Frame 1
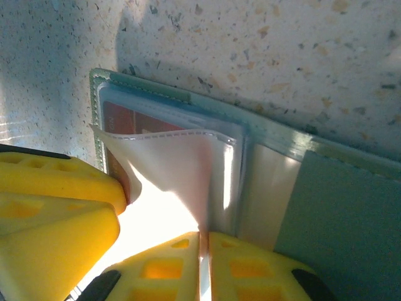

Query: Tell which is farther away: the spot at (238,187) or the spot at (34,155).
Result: The more distant is the spot at (34,155).
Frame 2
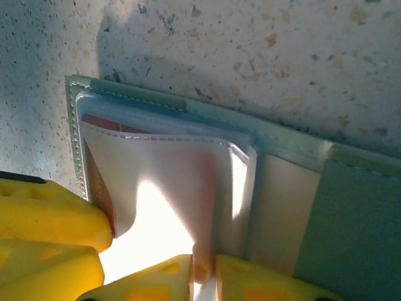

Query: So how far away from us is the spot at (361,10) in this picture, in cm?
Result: The camera is 5.6 cm from the spot at (361,10).
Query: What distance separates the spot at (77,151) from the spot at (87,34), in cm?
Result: My estimate is 5.4 cm.
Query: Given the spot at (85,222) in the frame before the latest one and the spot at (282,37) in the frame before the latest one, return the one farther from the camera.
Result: That would be the spot at (85,222) in the frame before the latest one.
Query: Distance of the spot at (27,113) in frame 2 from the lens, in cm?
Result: That's 16.7 cm.
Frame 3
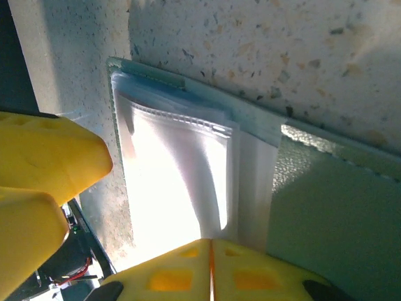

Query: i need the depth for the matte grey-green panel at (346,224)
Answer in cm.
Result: The camera is 5.4 cm from the matte grey-green panel at (346,224).
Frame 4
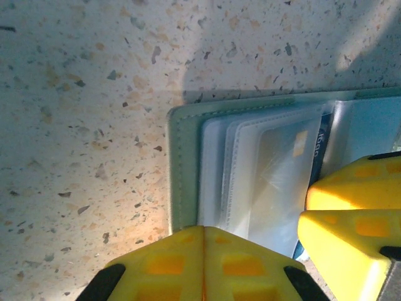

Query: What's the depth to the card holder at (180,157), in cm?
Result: Roughly 7.9 cm.
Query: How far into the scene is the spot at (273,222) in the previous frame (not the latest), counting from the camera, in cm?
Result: About 7.0 cm from the camera.
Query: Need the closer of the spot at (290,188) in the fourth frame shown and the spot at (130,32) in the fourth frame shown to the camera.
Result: Should be the spot at (130,32) in the fourth frame shown.
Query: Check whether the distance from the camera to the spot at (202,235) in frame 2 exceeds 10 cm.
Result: No
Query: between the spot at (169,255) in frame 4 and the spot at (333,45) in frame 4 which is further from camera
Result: The spot at (333,45) in frame 4 is further.
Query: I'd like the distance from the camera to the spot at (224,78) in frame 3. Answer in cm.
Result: Estimated at 7.8 cm.
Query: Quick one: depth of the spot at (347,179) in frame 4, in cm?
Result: That's 11.8 cm.
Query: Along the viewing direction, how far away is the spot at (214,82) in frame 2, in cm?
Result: Its depth is about 8.1 cm.
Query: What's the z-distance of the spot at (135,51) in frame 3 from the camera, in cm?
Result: 12.1 cm or so.
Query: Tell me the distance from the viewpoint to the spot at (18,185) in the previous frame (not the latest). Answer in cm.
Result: It's roughly 11.8 cm from the lens.
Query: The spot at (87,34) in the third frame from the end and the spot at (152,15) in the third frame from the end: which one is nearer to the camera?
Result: The nearer one is the spot at (152,15) in the third frame from the end.
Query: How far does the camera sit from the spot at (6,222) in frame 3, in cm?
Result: That's 6.4 cm.
